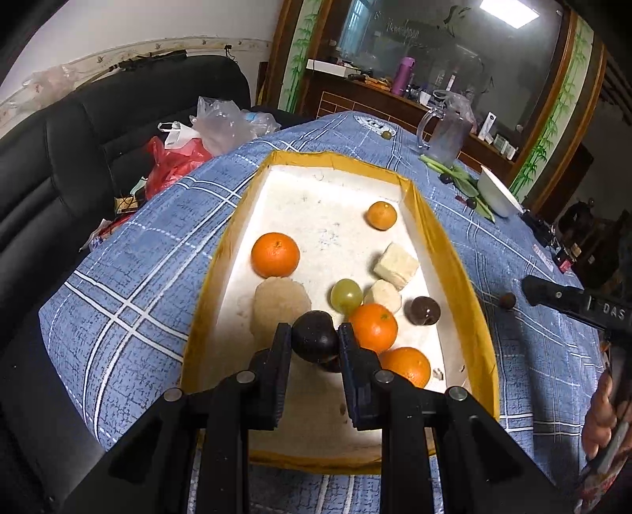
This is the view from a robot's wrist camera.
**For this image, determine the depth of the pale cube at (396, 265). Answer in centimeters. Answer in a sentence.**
In this image, the depth of the pale cube at (396, 265) is roughly 19.5 cm.

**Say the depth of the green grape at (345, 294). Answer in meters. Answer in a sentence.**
The z-distance from the camera to the green grape at (345, 294) is 0.172 m.

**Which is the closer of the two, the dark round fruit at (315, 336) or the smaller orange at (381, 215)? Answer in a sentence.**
Between the smaller orange at (381, 215) and the dark round fruit at (315, 336), the nearer to the camera turns out to be the dark round fruit.

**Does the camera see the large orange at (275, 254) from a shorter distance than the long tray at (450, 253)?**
yes

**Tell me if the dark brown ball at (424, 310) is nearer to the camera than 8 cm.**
no

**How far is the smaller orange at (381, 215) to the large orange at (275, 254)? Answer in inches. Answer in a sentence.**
A string stretched from the smaller orange at (381, 215) to the large orange at (275, 254) would measure 5.4 in.

